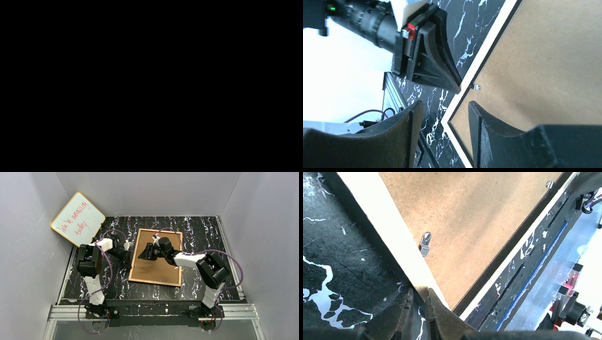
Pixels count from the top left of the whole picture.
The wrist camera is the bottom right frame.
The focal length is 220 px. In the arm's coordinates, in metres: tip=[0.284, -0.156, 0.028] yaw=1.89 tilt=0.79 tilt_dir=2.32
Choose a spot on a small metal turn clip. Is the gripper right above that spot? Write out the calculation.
Small metal turn clip: pixel (425, 242)
Going straight down, the gripper lands at: (403, 280)
Gap right in the picture ≈ 0.011 m
Gap up in the picture ≈ 0.031 m
Picture right, in the arm's axes = (cos(yaw), sin(yaw)) = (cos(1.89), sin(1.89)) = (-0.314, 0.949)
Picture up, in the arm's axes = (-sin(yaw), cos(yaw)) = (-0.949, -0.314)
Move = gap right × picture right + gap up × picture up = 0.011 × (-0.314, 0.949) + 0.031 × (-0.949, -0.314) = (-0.033, 0.001) m
Goal = tip + move = (0.284, -0.156) + (-0.033, 0.001) = (0.251, -0.155) m
Distance to move = √((-0.033)² + 0.001²) = 0.033 m
Lined up (within 0.02 m)? 0.033 ≥ 0.02, so no
